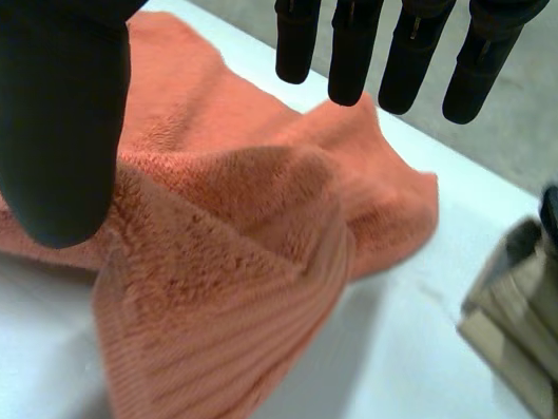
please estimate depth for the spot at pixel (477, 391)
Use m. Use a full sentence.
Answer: The estimated depth of the spot at pixel (477, 391) from the camera is 0.203 m.
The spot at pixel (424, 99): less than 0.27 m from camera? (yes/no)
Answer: no
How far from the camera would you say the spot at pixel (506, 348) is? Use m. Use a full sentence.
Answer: Relative to the camera, the spot at pixel (506, 348) sits at a depth of 0.218 m.
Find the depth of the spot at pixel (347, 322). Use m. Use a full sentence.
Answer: Looking through the camera, the spot at pixel (347, 322) is about 0.205 m away.
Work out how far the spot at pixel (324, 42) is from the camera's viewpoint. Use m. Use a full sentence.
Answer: In this image, the depth of the spot at pixel (324, 42) is roughly 0.608 m.
